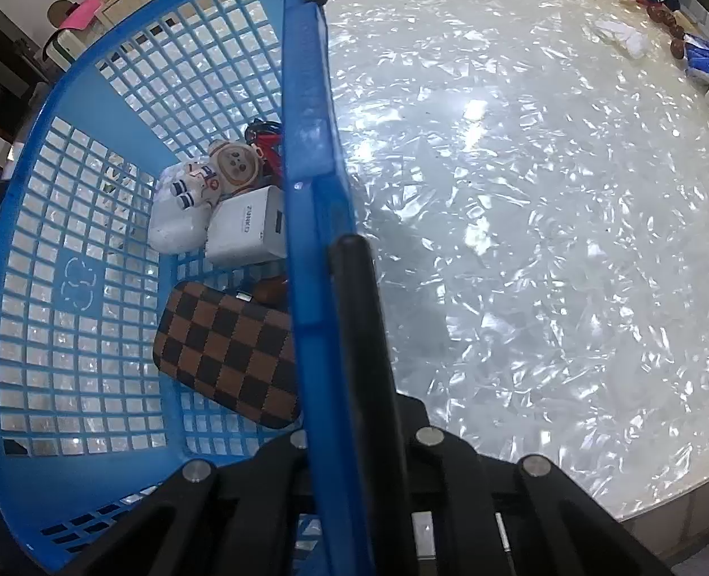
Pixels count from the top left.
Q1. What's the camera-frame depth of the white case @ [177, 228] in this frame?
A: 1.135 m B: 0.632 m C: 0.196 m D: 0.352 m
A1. C

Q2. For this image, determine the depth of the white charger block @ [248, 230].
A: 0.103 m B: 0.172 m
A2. B

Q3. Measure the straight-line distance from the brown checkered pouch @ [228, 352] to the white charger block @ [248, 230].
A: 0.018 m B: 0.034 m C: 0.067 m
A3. C

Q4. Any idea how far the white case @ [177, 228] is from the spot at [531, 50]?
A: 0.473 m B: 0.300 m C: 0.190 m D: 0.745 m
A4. B

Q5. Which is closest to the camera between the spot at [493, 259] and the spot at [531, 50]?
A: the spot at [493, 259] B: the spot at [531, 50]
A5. A

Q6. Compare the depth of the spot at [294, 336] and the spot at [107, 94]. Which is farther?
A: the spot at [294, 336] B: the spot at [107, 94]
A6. B

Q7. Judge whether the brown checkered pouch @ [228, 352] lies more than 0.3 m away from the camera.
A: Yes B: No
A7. B

